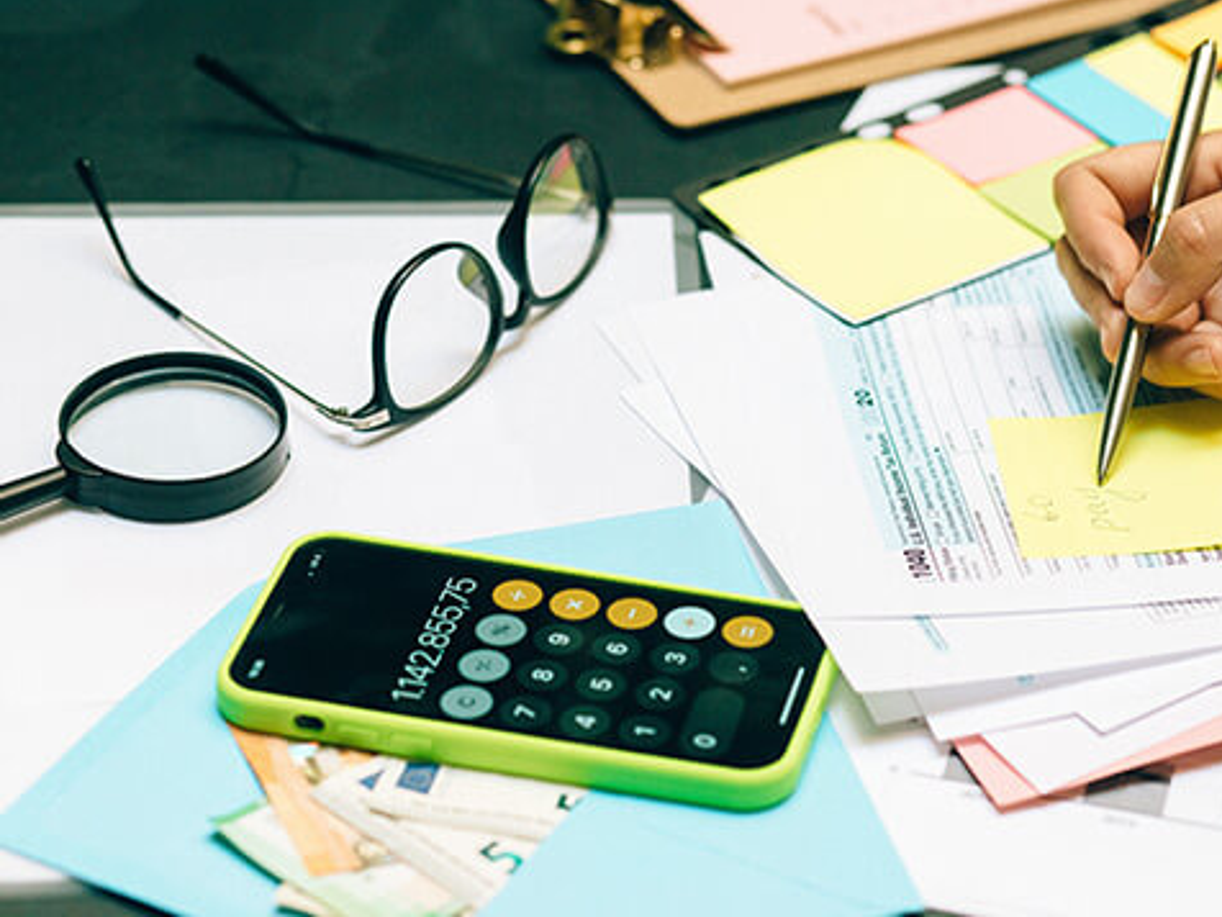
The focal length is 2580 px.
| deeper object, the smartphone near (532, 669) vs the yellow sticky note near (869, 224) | The yellow sticky note |
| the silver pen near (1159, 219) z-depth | 703 mm |
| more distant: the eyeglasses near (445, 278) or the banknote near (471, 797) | The eyeglasses |
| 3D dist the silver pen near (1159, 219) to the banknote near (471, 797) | 247 mm |
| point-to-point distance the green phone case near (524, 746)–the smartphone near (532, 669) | 25 mm |
